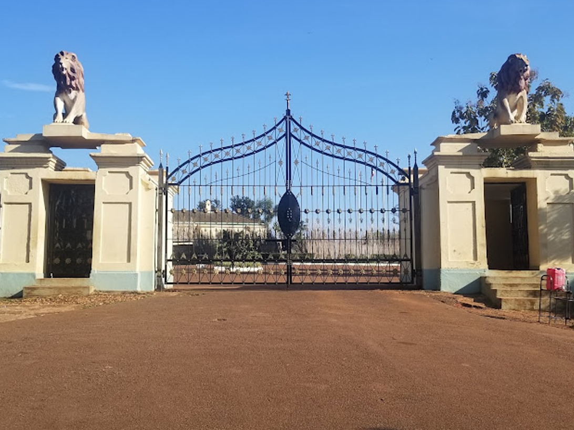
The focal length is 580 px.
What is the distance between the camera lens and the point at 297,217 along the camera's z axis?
1421cm

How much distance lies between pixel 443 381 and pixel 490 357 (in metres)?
1.41

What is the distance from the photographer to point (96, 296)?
12204 mm

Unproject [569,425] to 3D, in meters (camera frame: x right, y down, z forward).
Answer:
(2.09, 1.56, 4.32)

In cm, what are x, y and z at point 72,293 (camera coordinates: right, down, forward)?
(-459, 168, 1233)

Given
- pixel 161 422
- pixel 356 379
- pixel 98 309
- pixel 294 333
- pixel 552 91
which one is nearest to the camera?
pixel 161 422

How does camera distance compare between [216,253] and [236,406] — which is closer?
[236,406]

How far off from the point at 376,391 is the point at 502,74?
11.1 metres

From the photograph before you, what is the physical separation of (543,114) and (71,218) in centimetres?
1627

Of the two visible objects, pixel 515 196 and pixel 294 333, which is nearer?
pixel 294 333

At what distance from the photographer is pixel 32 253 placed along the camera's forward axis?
13.0 metres

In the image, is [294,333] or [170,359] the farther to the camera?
[294,333]

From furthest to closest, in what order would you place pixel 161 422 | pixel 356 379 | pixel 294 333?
pixel 294 333 > pixel 356 379 > pixel 161 422

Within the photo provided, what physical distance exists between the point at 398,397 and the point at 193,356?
2.36m

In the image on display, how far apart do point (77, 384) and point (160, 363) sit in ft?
3.12

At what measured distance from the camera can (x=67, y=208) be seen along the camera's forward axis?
582 inches

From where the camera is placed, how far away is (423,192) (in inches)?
554

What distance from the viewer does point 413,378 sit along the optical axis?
18.0 feet

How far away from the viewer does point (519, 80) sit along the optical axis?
13595 millimetres

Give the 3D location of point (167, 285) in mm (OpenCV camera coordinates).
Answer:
(-3043, 1814, 14775)

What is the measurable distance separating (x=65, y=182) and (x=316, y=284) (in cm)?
680

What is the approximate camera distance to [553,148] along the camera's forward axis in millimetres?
13443

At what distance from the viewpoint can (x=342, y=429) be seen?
4110 mm
